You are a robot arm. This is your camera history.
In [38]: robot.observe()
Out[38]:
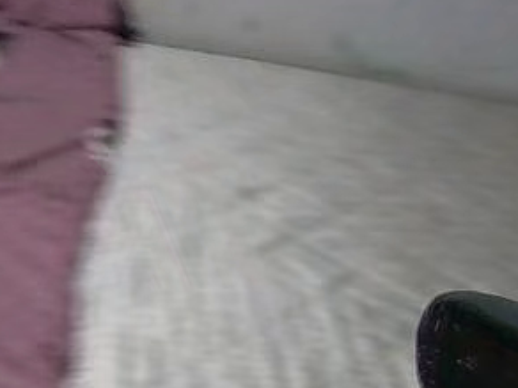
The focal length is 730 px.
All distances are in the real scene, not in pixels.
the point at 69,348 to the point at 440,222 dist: 0.600 m
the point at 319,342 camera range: 0.736 m
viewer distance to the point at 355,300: 0.820 m
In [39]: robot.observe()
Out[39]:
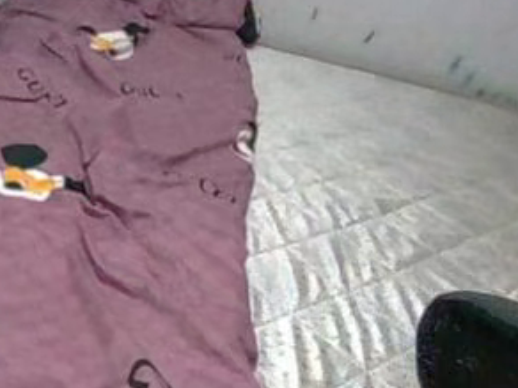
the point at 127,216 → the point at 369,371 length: 0.295 m
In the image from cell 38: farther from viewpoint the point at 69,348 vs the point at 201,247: The point at 201,247
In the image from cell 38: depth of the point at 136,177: 0.953 m
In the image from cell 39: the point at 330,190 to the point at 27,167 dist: 0.423 m
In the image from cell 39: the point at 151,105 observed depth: 1.027 m
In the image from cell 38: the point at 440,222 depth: 1.043 m
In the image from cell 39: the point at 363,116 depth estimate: 1.326 m
